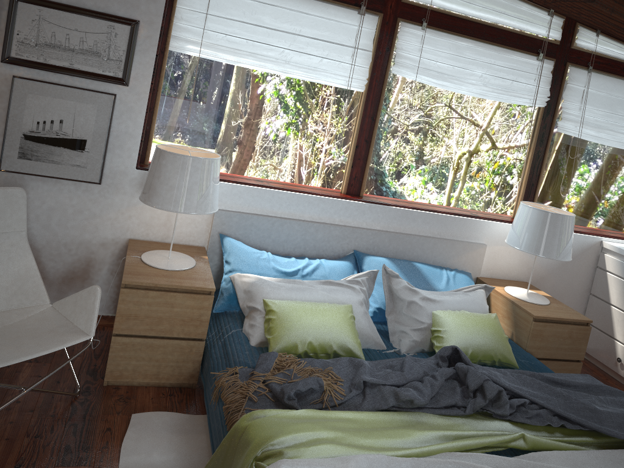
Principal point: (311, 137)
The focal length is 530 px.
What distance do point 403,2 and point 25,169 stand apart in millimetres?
2417

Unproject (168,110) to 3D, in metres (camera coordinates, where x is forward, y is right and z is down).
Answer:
(3.11, -0.84, -0.16)

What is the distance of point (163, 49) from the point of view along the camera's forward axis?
305cm

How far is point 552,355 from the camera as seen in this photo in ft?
10.3

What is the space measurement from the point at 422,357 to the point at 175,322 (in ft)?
4.15

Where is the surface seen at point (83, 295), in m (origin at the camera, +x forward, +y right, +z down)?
(2.39, -1.03, 0.71)

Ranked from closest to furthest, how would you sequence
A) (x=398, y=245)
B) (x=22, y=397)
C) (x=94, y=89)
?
(x=22, y=397) → (x=94, y=89) → (x=398, y=245)

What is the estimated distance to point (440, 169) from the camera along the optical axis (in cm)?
366

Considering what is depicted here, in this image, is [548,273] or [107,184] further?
[548,273]

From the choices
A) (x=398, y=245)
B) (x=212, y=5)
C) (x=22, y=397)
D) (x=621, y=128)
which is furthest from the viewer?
(x=621, y=128)

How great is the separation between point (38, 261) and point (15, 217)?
48 cm

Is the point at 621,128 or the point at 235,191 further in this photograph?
the point at 621,128

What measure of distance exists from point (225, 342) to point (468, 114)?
86.3 inches

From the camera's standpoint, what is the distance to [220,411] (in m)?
2.10

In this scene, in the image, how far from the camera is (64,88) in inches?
109

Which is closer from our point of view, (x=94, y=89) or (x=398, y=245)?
(x=94, y=89)

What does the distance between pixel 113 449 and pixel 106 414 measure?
0.72 ft

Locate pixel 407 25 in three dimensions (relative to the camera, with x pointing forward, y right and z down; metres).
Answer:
(3.43, 0.62, -0.72)

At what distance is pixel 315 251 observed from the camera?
3.29 meters

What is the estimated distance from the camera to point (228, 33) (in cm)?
311

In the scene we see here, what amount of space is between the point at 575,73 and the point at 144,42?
2.97 meters

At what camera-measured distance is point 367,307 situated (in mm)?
2864

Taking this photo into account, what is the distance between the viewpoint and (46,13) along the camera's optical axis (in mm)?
2717
